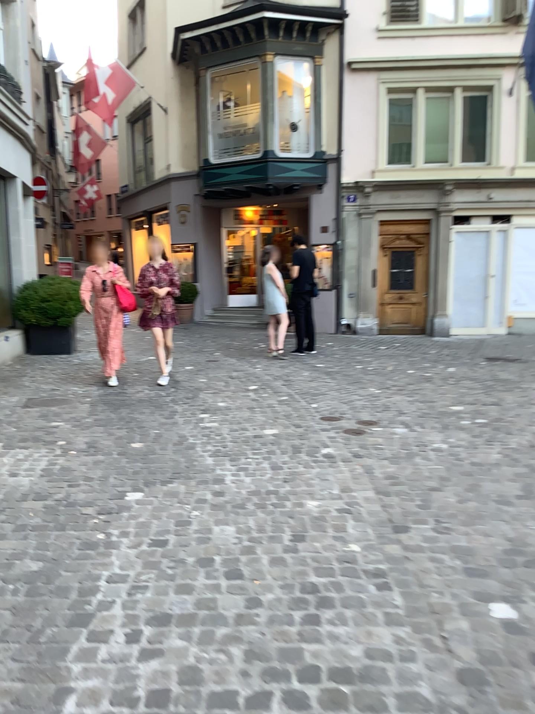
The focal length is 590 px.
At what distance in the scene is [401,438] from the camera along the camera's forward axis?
460 centimetres

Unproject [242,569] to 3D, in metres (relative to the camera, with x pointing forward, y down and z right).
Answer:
(2.59, 0.96, -0.10)

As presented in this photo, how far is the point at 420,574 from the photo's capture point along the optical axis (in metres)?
2.55

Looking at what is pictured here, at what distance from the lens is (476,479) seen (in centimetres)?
366

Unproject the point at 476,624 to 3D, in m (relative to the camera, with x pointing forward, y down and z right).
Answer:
(2.18, 1.02, 0.78)

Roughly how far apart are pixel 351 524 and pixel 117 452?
6.20ft

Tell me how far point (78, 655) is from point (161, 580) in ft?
1.72

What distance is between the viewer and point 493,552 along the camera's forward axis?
107 inches

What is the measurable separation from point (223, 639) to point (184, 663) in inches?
7.1

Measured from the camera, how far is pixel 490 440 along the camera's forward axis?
14.6 ft

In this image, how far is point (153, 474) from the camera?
3.76m

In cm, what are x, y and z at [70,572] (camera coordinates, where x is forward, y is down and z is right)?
(254, 96, -85)

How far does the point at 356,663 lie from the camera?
6.50ft

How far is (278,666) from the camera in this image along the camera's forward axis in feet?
6.44

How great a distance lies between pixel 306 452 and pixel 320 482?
62 centimetres

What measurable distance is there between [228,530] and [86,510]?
2.64 ft

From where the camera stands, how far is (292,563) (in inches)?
104
